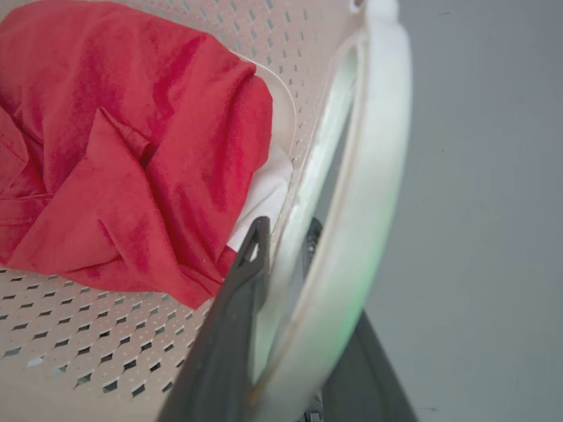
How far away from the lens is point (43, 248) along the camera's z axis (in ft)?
0.631

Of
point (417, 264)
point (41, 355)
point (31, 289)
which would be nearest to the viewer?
point (41, 355)

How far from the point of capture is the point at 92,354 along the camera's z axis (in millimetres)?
167

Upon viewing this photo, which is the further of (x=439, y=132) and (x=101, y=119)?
(x=439, y=132)

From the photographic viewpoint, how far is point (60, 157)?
20.3 centimetres

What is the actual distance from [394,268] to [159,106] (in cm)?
36.9

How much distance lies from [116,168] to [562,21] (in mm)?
666

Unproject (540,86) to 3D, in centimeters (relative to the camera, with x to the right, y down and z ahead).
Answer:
(40.3, -19.4, 43.5)

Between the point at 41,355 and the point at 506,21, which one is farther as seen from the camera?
the point at 506,21

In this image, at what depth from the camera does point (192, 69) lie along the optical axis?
0.210m

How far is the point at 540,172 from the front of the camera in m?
0.436

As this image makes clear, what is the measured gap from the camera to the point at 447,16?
0.432 m

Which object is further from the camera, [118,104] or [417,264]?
[417,264]

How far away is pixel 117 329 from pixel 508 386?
0.484 meters

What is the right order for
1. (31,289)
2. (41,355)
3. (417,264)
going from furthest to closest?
(417,264)
(31,289)
(41,355)

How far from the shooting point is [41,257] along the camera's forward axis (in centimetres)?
19.1

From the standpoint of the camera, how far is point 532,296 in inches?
16.57

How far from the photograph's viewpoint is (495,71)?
1.423 ft

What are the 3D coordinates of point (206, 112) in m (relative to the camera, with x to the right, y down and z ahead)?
(-0.052, -0.069, 0.201)

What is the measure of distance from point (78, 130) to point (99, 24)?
7.8 centimetres

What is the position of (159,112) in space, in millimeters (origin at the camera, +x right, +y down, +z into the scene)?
(-91, -73, 214)

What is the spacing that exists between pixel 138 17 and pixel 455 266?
478 mm

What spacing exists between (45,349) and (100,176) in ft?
0.357
